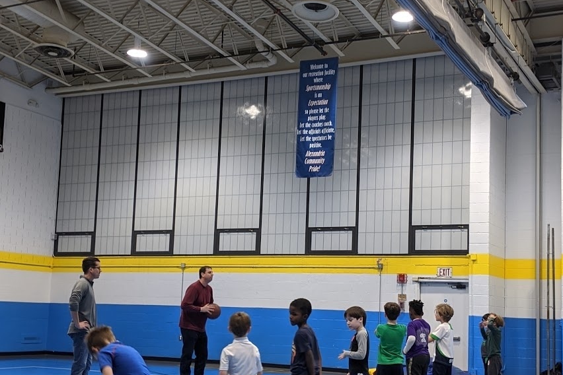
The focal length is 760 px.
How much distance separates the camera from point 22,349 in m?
21.8

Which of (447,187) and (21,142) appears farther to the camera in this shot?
(21,142)

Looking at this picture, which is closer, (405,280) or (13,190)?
(405,280)

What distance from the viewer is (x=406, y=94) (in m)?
18.9

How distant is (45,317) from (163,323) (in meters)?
4.22

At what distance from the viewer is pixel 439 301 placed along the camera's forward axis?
705 inches

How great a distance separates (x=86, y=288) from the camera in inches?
417

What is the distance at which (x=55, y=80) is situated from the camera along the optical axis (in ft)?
76.4

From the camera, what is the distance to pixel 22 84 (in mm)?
22173

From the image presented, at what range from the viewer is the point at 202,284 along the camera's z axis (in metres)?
13.4

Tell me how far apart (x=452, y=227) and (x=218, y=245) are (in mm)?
6400

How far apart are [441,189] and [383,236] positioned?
1834 mm

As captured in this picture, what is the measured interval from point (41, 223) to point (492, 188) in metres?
13.2

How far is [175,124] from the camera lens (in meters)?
21.8

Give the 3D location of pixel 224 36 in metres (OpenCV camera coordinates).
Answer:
(-1.50, -3.96, 19.97)

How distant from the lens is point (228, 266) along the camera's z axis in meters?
20.3

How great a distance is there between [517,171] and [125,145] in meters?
11.2

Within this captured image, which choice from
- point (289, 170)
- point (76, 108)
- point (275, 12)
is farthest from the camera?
point (76, 108)

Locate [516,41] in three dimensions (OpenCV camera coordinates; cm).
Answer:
(511, -318, 1654)

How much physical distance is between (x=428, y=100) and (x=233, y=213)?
5.98 m

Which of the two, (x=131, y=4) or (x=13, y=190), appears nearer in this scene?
(x=131, y=4)

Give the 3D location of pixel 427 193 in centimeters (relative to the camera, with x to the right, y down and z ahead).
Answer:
(353, 15, 1832)

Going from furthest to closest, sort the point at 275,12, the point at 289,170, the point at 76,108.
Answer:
the point at 76,108, the point at 289,170, the point at 275,12
